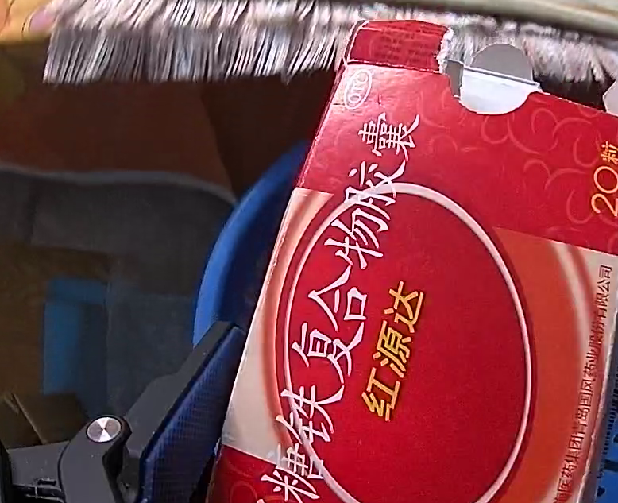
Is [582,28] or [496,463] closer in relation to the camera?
[496,463]

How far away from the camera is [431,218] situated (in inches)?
3.89

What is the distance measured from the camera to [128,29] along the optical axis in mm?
192

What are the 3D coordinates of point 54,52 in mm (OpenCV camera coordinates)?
(-126, -87, 197)

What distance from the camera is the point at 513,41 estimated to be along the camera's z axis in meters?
0.180

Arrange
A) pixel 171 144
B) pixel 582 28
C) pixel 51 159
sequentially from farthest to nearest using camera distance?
pixel 51 159, pixel 171 144, pixel 582 28

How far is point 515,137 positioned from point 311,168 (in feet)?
0.151

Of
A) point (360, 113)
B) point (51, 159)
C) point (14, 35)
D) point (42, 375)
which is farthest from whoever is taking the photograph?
point (42, 375)

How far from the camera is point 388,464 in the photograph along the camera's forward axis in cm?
8.8

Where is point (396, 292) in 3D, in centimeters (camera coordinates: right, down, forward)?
(1.7, 0.8, 9.6)

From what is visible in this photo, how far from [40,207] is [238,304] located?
1.357 ft

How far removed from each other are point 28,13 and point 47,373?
385 mm

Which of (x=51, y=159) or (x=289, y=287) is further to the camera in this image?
(x=51, y=159)

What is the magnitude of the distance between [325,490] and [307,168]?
69 millimetres

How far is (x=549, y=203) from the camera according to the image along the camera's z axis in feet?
0.307

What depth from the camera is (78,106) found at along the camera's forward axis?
0.255 meters

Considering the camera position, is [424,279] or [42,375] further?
[42,375]

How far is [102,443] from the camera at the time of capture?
0.078 m

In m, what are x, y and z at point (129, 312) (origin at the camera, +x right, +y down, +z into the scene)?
(-0.186, 0.065, 0.480)

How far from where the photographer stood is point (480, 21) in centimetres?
18.3

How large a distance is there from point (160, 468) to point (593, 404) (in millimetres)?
82

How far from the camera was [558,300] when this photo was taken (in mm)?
88
